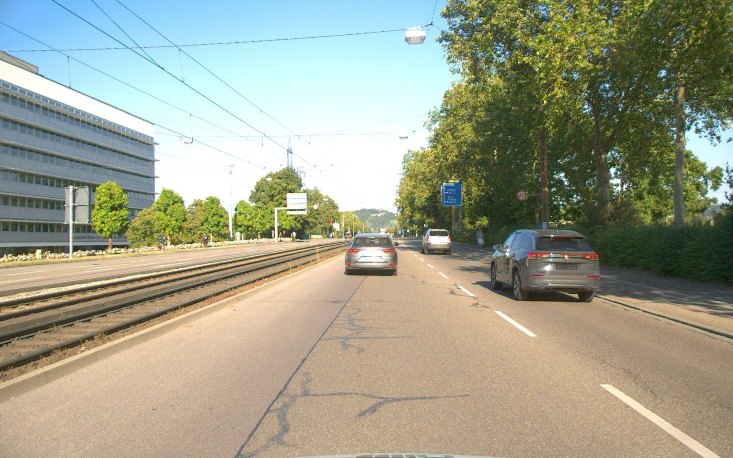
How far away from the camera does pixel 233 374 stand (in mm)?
6462

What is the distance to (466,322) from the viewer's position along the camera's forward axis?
1062 cm

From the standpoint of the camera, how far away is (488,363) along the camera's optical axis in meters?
7.27

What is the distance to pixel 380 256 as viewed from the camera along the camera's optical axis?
2041 cm

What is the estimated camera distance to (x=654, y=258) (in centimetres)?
2125

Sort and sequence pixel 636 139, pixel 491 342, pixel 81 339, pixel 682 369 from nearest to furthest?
pixel 682 369 → pixel 491 342 → pixel 81 339 → pixel 636 139

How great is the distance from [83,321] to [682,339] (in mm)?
11204

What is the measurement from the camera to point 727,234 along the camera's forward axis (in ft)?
57.1

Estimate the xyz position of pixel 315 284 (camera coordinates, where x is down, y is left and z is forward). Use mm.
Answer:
(1645, 1662, 17961)

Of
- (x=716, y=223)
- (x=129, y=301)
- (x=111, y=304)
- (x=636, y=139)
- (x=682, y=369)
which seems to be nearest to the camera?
(x=682, y=369)

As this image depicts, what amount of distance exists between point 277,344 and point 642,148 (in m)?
22.8

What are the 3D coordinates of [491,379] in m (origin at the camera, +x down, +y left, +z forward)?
(1.55, -1.24, 6.47)

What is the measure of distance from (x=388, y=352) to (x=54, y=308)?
999cm

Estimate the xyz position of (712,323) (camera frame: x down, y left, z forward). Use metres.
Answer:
(1.66, -6.00, 10.90)

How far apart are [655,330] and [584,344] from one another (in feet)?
7.40

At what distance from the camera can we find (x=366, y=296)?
1464 cm

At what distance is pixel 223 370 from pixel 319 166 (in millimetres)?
32927

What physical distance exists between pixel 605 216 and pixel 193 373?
92.5ft

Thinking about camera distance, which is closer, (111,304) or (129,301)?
(111,304)

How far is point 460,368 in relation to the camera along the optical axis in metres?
6.89

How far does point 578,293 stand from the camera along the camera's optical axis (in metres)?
13.6

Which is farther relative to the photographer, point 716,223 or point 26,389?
point 716,223

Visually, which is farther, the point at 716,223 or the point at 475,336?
the point at 716,223
